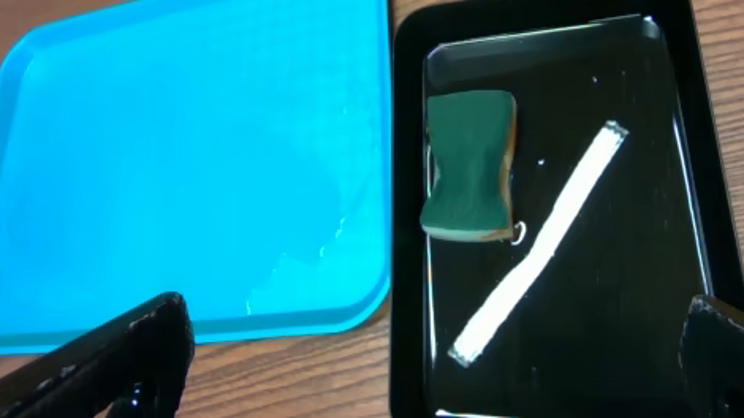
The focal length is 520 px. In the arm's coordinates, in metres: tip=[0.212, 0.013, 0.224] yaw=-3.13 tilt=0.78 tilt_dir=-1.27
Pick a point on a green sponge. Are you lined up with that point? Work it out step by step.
Green sponge: at (469, 162)
Spot straight below the gripper: (538, 306)
Gap right in the picture ≈ -0.036 m
Gap up in the picture ≈ 0.084 m
Picture right, in the arm's axes = (cos(yaw), sin(yaw)) = (cos(-3.13), sin(-3.13)) = (-1.000, -0.012)
Picture up, in the arm's axes = (-sin(yaw), cos(yaw)) = (0.012, -1.000)
Move = gap right * picture right + gap up * picture up = -0.036 * (-1.000, -0.012) + 0.084 * (0.012, -1.000) = (0.037, -0.084) m
New position = tip + move = (0.212, 0.013) + (0.037, -0.084) = (0.249, -0.071) m
Length of the move = sqrt(0.037^2 + (-0.084)^2) = 0.092 m
Lined up (within 0.02 m)? 0.092 >= 0.02, so no
